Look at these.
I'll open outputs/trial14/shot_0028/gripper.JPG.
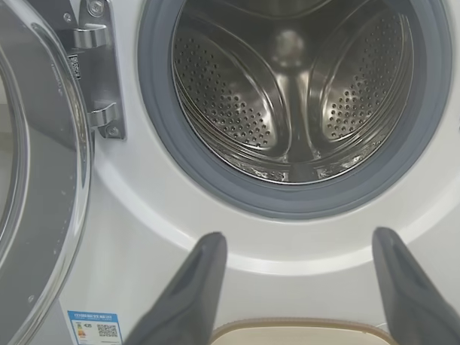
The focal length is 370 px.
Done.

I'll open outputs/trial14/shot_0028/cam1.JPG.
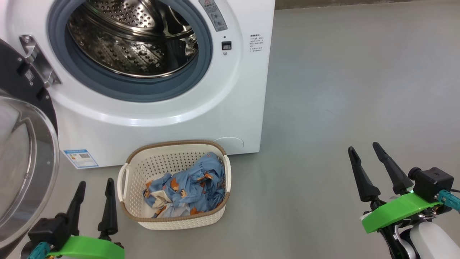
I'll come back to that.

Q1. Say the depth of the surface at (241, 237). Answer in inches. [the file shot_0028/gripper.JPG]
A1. 19.0

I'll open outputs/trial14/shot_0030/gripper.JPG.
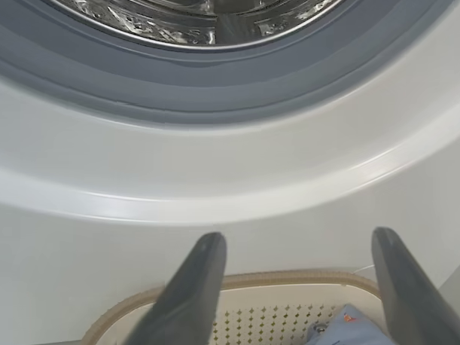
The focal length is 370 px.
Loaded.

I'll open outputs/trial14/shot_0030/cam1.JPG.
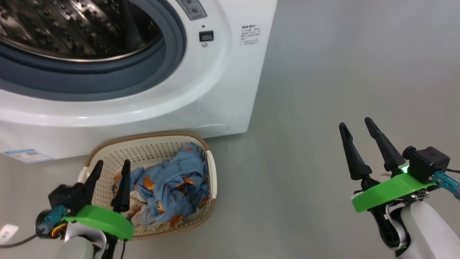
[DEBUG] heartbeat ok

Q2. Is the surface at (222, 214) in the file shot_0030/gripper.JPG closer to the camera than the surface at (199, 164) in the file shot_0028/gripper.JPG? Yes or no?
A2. Yes.

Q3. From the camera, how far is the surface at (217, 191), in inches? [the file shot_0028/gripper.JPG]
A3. 17.9

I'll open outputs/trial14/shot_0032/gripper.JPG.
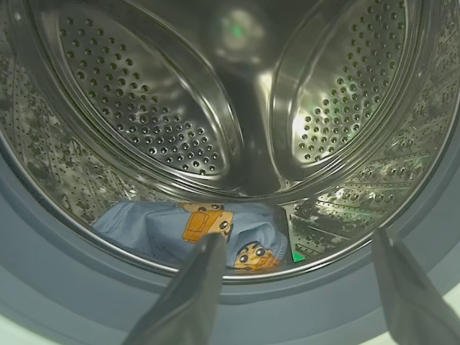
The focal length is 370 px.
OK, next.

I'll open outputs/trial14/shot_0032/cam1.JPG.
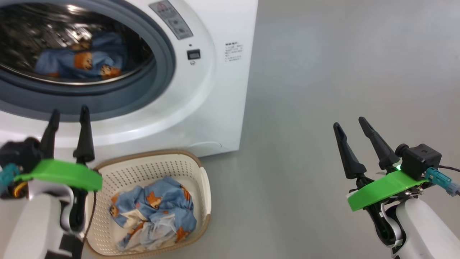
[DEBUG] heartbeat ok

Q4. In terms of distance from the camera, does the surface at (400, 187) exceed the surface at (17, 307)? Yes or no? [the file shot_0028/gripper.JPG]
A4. Yes.

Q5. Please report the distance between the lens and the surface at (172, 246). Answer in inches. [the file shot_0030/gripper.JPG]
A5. 11.9

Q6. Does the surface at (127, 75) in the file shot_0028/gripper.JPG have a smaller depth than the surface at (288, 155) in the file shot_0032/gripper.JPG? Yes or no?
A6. Yes.

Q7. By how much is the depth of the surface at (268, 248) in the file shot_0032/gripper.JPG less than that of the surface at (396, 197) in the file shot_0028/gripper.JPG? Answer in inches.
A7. 3.8

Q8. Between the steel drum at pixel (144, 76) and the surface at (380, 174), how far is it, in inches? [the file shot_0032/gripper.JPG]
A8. 13.3

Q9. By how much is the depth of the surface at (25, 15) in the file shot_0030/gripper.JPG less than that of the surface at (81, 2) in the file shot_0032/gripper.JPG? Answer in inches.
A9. 8.9

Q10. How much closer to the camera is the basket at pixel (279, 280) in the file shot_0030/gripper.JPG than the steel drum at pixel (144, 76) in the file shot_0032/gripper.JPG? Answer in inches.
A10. 6.3

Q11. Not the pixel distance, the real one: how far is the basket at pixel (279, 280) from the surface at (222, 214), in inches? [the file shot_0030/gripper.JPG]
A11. 4.1

